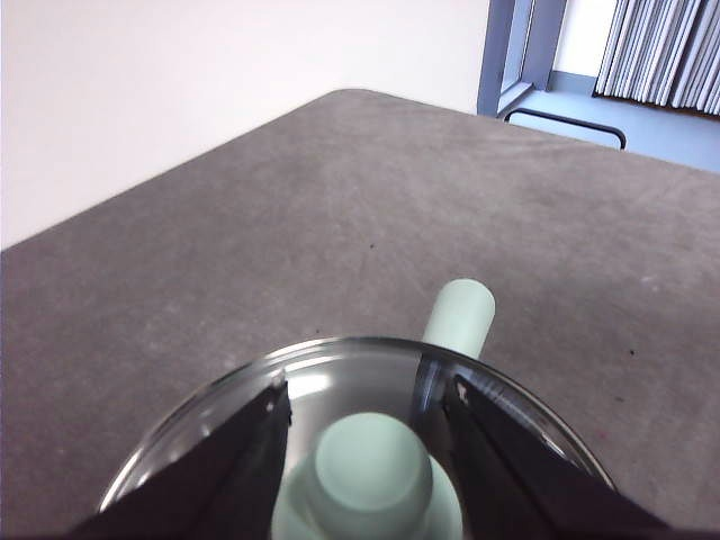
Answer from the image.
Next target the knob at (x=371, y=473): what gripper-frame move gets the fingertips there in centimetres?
left by 0.0, then down by 1.4, then back by 1.1
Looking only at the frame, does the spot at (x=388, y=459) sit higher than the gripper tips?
no
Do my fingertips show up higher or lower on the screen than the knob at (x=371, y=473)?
higher
